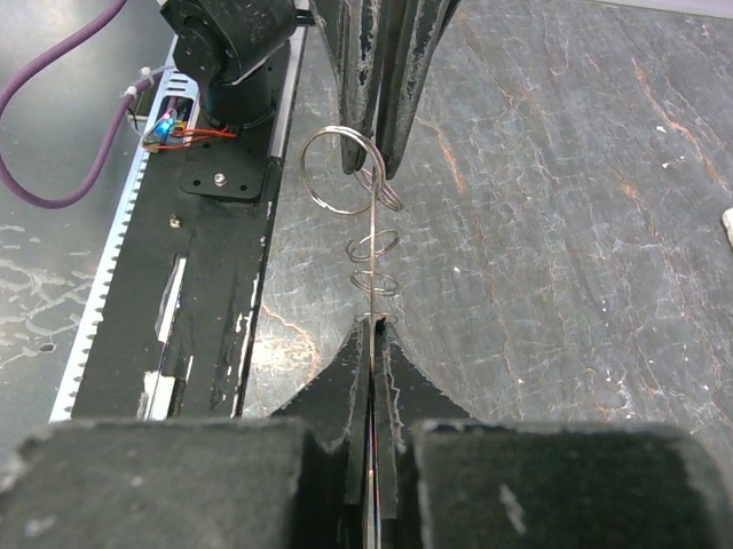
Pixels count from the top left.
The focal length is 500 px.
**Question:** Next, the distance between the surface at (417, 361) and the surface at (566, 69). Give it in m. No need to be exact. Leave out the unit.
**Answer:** 0.37

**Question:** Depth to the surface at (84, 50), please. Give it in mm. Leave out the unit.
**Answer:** 488

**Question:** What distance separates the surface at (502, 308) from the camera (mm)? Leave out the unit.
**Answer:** 412

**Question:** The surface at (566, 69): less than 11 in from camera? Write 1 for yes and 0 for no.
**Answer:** 0

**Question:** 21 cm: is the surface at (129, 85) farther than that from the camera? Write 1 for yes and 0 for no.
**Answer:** 1

